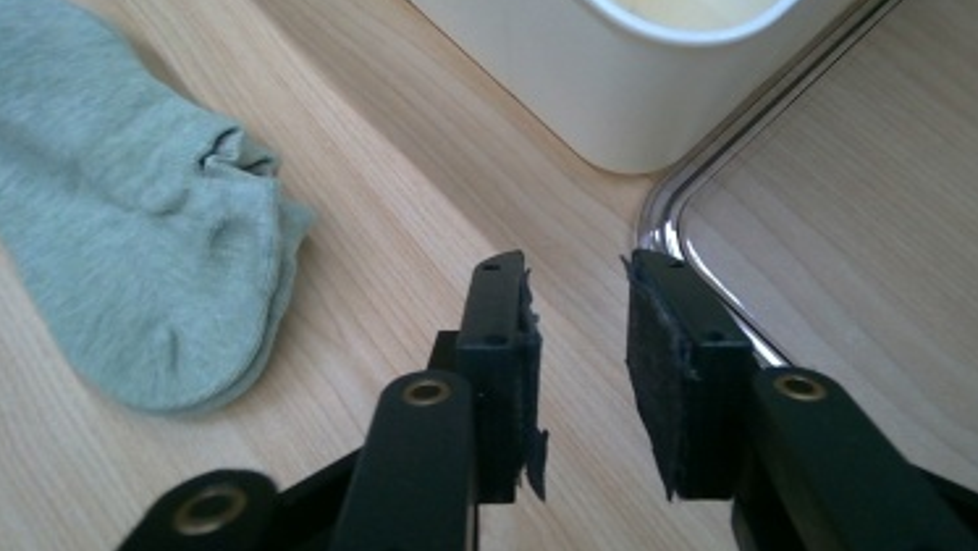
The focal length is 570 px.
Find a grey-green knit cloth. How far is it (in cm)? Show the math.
Position in the image: (148, 226)
Edges: (32, 298), (183, 101)
Size in the image = √((183 - 32)² + (298 - 101)²) = 248 px
Real size ≈ 7.7 cm
Depth = focal length · real size / size in the image = 570 · 7.7 / 248 = 17.7 cm
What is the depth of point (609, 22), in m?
0.123
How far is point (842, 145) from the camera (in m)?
0.199
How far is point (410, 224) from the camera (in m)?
0.188
